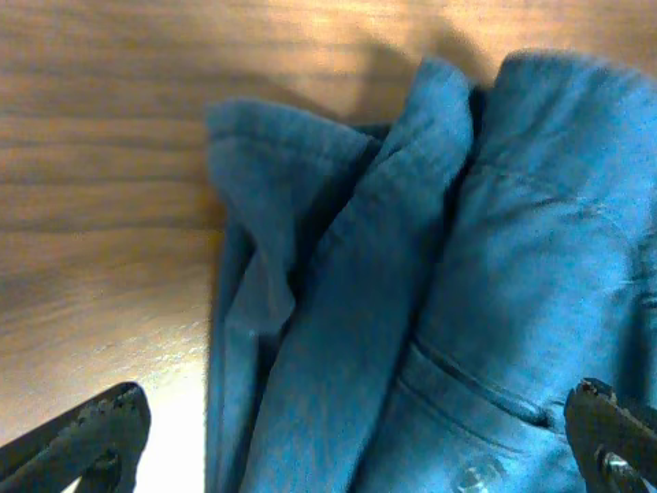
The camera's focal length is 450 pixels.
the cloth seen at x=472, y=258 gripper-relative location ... right: 1.4 inches, up: 0.3 inches, forward: 2.0 inches
